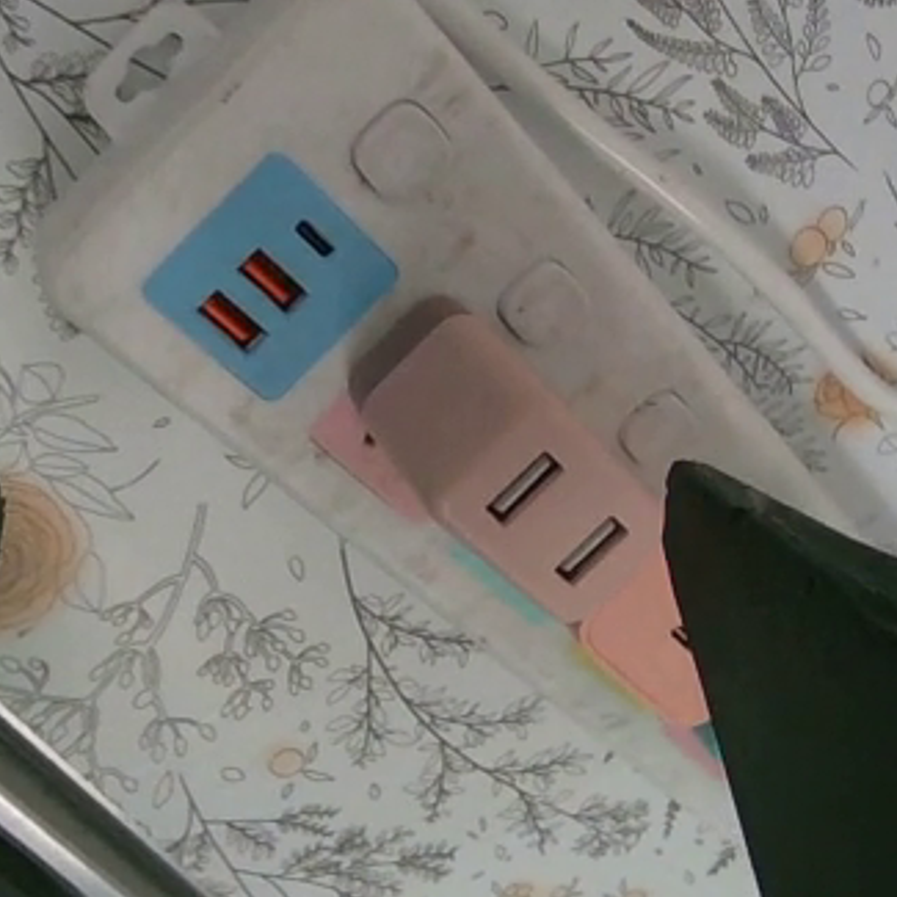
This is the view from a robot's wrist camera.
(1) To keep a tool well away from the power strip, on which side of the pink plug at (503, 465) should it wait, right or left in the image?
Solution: right
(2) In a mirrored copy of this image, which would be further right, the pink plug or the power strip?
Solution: the power strip
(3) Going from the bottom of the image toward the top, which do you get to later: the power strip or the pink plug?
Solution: the power strip
